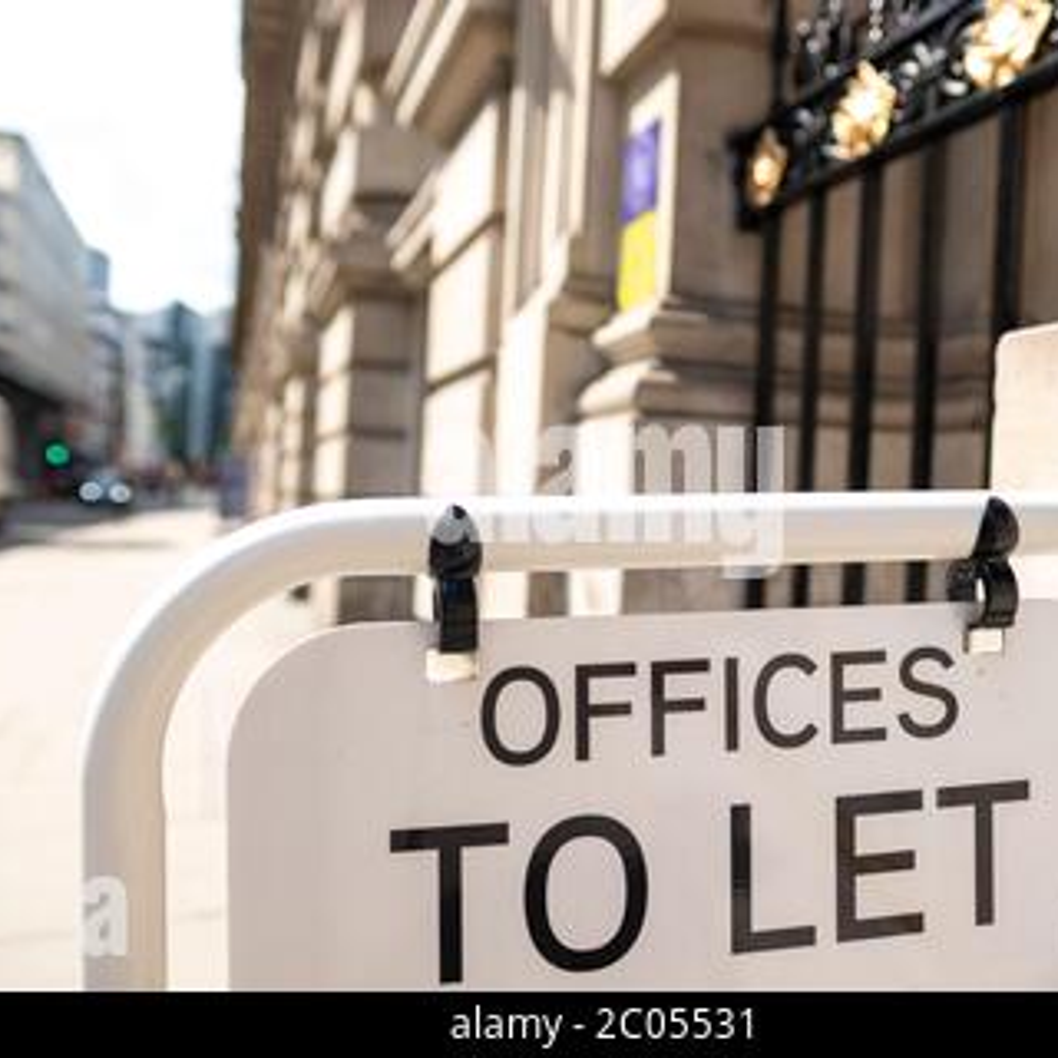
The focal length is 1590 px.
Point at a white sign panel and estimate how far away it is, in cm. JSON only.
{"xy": [699, 808], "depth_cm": 87.7}
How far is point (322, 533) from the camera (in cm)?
82.4
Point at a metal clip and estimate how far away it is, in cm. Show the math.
Position in the image: (454, 596)
Endpoints: (454, 682), (457, 507)
Apparent size = √((457 - 454)² + (682 - 507)²) = 175 px
Real size ≈ 9.2 cm
Distance = focal length · real size / apparent size = 1590 · 9.2 / 175 = 83.6 cm
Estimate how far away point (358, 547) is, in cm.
82.6
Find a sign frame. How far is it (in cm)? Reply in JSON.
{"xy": [808, 543], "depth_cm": 87.6}
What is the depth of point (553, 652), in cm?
86.0
